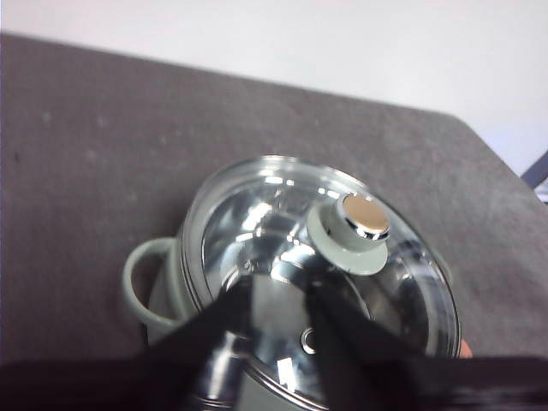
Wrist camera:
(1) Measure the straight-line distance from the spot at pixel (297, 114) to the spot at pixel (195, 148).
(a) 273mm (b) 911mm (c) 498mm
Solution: a
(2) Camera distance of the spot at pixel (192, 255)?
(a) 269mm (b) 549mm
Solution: a
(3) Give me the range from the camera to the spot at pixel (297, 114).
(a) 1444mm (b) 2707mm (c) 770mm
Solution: c
